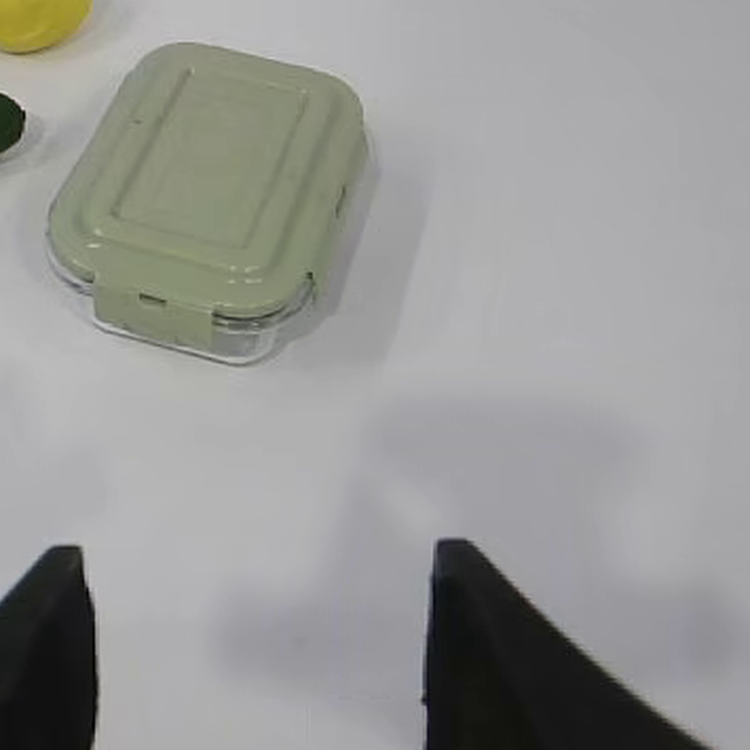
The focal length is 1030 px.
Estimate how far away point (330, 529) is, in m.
0.379
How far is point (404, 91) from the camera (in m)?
0.520
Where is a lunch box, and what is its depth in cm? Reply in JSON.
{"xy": [214, 191], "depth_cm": 39.0}
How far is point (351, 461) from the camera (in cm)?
39.6
